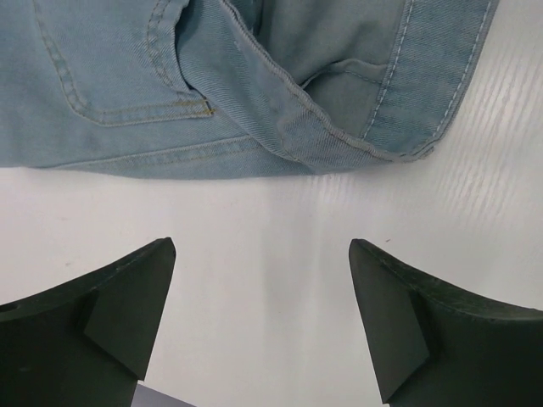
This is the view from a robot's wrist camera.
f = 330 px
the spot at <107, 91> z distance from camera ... 22.0 cm
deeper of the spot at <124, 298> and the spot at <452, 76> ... the spot at <452, 76>
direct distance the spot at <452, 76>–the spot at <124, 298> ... 18.3 cm
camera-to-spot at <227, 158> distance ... 22.3 cm
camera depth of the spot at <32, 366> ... 6.4 cm
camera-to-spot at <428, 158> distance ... 19.3 cm
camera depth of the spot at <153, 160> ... 24.1 cm
